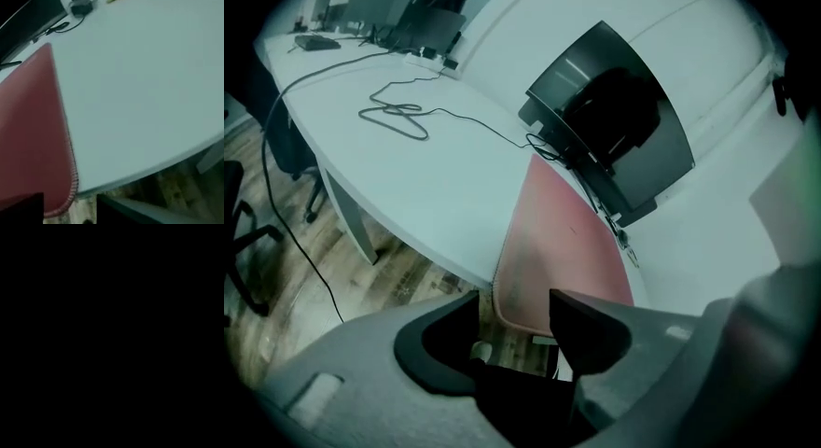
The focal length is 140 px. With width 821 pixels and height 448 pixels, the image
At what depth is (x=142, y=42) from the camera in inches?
7.36

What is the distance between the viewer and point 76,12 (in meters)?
0.32

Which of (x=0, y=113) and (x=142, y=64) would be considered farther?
(x=0, y=113)

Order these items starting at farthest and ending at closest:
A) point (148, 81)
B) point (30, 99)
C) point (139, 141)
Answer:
point (30, 99)
point (148, 81)
point (139, 141)

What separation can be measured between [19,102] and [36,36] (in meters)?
0.33

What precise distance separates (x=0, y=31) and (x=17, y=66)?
0.429 feet

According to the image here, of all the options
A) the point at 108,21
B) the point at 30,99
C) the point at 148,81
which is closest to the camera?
the point at 148,81

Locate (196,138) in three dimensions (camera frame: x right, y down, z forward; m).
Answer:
(0.065, 0.018, 0.102)

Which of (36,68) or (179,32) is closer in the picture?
(179,32)

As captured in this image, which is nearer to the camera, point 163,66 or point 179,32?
point 163,66

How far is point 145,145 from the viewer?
0.11m

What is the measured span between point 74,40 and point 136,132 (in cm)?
24.6

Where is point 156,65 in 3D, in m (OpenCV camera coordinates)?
(0.050, -0.051, 0.156)

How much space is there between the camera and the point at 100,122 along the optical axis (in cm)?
13.7

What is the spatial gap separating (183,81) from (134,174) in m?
0.10

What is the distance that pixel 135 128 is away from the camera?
0.12 m

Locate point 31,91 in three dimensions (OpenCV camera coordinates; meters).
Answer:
(-0.141, -0.040, 0.219)

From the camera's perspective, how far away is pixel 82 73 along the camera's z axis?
192 mm

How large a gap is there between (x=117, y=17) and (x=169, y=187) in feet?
2.71

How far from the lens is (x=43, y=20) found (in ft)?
1.45

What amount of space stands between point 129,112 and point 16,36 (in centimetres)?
56.8

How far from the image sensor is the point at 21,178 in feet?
0.40

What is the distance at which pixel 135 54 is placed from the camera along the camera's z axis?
17.8 cm
